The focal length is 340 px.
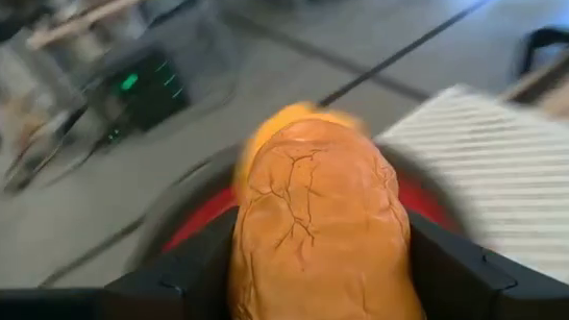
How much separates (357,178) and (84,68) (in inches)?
130.03

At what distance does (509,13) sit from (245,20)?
100.83 inches

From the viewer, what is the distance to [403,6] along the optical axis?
2.996 metres

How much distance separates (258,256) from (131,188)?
2.463 metres

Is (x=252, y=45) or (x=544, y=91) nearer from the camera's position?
(x=544, y=91)

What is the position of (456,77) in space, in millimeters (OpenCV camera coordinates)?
(1072, -512, 2076)

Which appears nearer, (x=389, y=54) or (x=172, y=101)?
(x=389, y=54)

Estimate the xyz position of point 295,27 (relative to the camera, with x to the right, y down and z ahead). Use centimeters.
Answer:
(10.9, -132.0, 337.4)

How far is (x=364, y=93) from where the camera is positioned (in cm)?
224.8

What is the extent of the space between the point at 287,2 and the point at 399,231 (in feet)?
13.809

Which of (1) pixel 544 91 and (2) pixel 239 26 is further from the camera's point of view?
(2) pixel 239 26

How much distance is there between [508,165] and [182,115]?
9.132 ft

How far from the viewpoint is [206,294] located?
0.225 ft

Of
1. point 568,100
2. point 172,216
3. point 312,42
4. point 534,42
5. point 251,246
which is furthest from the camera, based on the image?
point 312,42

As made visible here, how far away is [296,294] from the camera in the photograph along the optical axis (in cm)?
7.3

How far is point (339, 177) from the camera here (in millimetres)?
83

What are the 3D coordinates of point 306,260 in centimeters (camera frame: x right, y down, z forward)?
(0.5, 2.2, 7.5)

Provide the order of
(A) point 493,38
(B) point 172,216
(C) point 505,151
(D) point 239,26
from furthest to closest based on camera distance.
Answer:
1. (D) point 239,26
2. (A) point 493,38
3. (C) point 505,151
4. (B) point 172,216

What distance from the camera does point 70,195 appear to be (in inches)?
97.87

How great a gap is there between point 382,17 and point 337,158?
3275 millimetres

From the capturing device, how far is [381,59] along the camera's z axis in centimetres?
247.6

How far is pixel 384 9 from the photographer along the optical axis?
3080 millimetres

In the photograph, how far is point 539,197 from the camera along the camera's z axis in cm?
25.5
